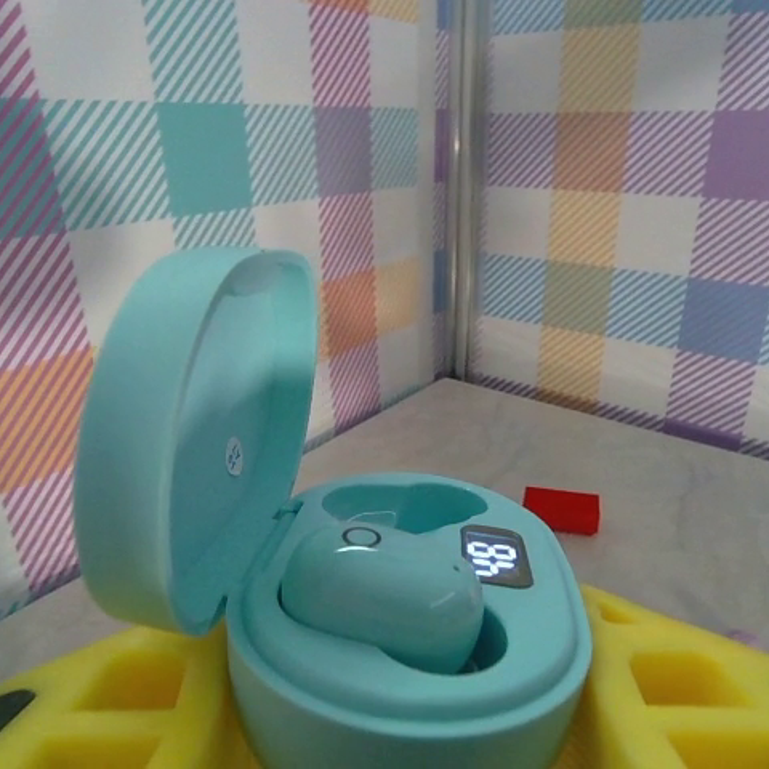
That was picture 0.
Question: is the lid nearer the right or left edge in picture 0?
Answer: Left

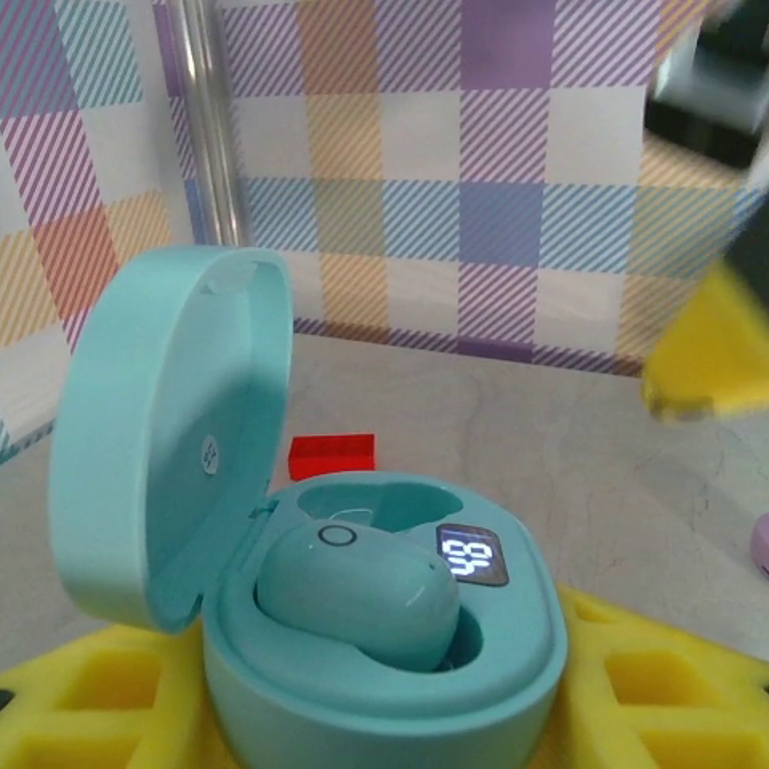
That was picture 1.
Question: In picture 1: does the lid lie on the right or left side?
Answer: Left

